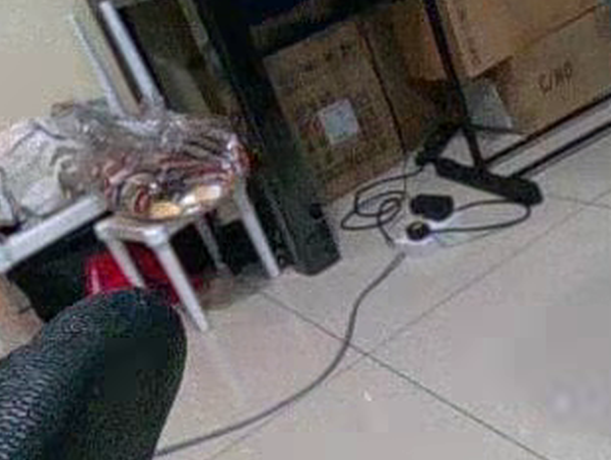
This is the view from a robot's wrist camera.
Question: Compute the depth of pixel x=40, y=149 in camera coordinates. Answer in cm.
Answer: 183.9

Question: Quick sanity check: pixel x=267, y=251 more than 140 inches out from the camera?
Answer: Nope

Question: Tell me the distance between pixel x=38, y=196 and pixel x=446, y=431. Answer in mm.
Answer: 1129

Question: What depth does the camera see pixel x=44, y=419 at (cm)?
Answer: 6.9

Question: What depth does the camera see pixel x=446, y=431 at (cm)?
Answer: 111.0

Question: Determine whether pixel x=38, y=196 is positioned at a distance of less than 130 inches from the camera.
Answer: Yep

